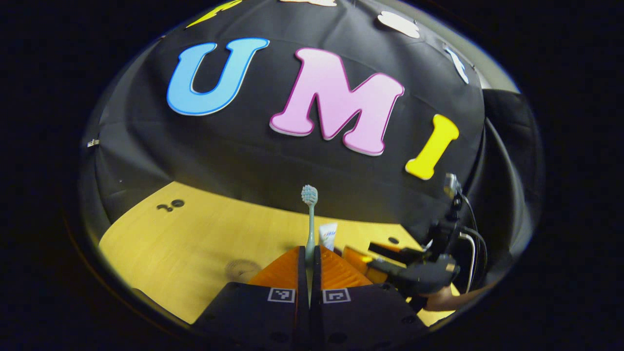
less depth (the round brown coaster seen at (243, 269) vs pixel (290, 129))	round brown coaster seen at (243, 269)
pixel (226, 281) z distance from camera (metres)	0.228
point-to-point distance the round brown coaster seen at (243, 269)–pixel (182, 155) (metres)	0.467
estimated depth of pixel (353, 94) (metres)	0.370
